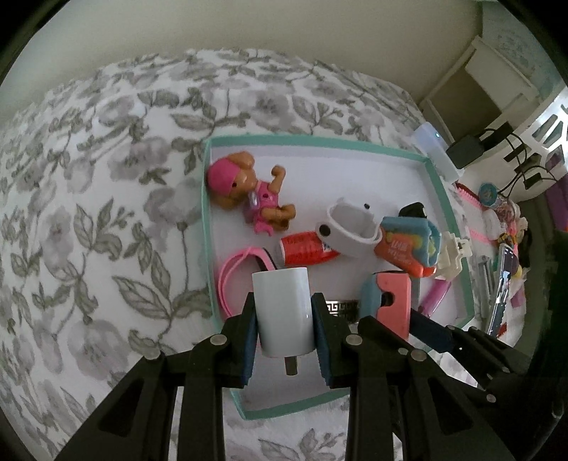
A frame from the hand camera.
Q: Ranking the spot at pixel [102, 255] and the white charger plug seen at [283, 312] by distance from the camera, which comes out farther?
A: The spot at pixel [102, 255]
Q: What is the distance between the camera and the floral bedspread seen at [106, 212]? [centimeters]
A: 16.0 cm
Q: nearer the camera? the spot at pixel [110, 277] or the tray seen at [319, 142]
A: The spot at pixel [110, 277]
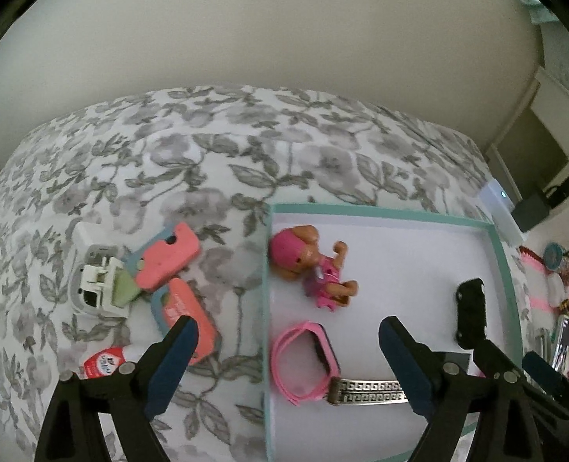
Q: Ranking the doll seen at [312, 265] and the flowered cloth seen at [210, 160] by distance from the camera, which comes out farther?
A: The flowered cloth
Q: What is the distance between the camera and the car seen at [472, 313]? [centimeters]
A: 17.7 cm
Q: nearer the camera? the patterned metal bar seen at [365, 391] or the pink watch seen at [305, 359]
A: The patterned metal bar
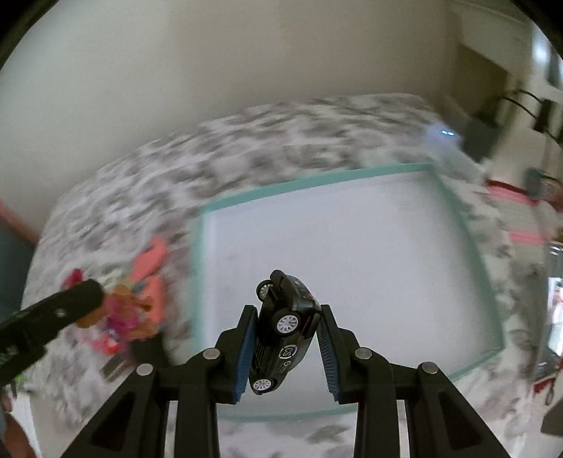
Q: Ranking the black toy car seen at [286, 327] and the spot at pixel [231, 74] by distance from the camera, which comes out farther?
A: The spot at pixel [231, 74]
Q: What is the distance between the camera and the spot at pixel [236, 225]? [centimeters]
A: 27.0 cm
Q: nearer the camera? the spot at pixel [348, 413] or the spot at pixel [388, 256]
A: The spot at pixel [348, 413]
